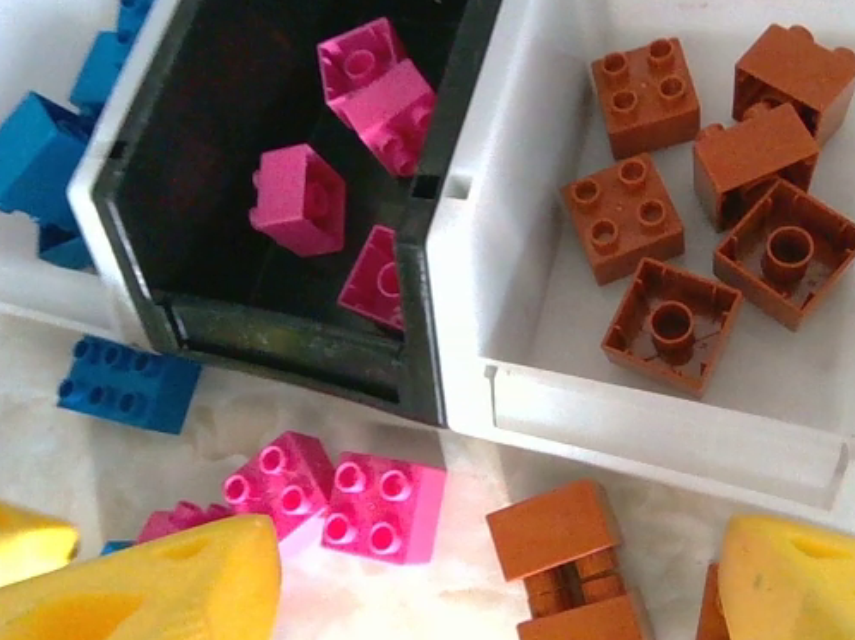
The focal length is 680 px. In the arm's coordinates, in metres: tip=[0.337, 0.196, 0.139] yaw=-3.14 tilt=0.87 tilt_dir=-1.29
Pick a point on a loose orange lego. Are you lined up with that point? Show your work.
Loose orange lego: pixel (574, 589)
Going straight down, the gripper lands at: (614, 555)
Offset right in the image ≈ -0.012 m
Offset up in the image ≈ -0.009 m
Image right, in the arm's axes = (cos(yaw), sin(yaw)) = (cos(-3.14), sin(-3.14)) = (-1.000, -0.002)
Image up, in the arm's axes = (-sin(yaw), cos(yaw)) = (0.002, -1.000)
Move = offset right * image right + offset up * image up = -0.012 * (-1.000, -0.002) + (-0.009) * (0.002, -1.000) = (0.012, 0.009) m
Goal = tip + move = (0.337, 0.196) + (0.012, 0.009) = (0.349, 0.205) m
Length of the move = sqrt(0.012^2 + 0.009^2) = 0.015 m
Lined up (within 0.02 m)? 0.015 < 0.02, so yes
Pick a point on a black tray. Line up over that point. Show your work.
Black tray: pixel (291, 332)
Going straight down, the gripper lands at: (614, 555)
Offset right in the image ≈ -0.096 m
Offset up in the image ≈ 0.067 m
Image right, in the arm's axes = (cos(yaw), sin(yaw)) = (cos(-3.14), sin(-3.14)) = (-1.000, -0.002)
Image up, in the arm's axes = (-sin(yaw), cos(yaw)) = (0.002, -1.000)
Move = offset right * image right + offset up * image up = -0.096 * (-1.000, -0.002) + 0.067 * (0.002, -1.000) = (0.096, -0.067) m
Goal = tip + move = (0.337, 0.196) + (0.096, -0.067) = (0.433, 0.129) m
Length of the move = sqrt(0.096^2 + (-0.067)^2) = 0.117 m
Already lined up (within 0.02 m)? 0.117 >= 0.02, so no
